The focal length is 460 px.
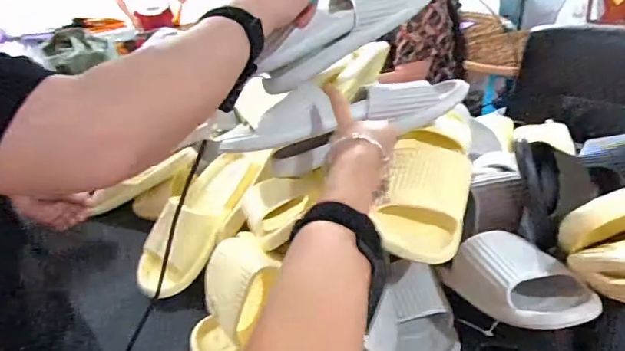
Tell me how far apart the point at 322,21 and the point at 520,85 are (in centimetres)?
122.7

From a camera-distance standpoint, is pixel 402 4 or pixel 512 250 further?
pixel 402 4

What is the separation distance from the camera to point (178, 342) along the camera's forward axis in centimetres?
63.7

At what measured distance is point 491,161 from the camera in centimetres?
69.5

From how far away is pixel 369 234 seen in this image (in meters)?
0.335

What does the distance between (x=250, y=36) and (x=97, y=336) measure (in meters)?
0.467

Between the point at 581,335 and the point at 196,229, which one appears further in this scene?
the point at 196,229

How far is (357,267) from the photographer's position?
12.27 inches

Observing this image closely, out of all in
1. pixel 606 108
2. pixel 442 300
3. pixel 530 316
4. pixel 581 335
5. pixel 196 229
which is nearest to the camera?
pixel 530 316

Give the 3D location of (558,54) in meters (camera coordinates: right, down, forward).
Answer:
(0.776, -0.381, 1.461)

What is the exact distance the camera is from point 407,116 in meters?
0.568

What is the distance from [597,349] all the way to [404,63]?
1.146 m

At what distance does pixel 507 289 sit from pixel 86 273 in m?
0.591

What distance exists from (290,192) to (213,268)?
5.05 inches

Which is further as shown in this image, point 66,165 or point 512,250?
point 512,250

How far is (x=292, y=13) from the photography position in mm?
527

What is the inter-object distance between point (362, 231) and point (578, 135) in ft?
4.521

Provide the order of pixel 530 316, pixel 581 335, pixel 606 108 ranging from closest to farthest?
pixel 530 316 < pixel 581 335 < pixel 606 108

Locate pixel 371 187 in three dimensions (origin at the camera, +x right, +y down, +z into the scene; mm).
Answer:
(48, 10, 381)

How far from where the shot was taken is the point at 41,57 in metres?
1.413

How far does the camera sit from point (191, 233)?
0.691 metres

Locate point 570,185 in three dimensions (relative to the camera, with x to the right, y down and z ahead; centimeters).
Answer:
(31.7, 1.2, 57.1)

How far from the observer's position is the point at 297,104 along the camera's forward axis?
0.555 metres
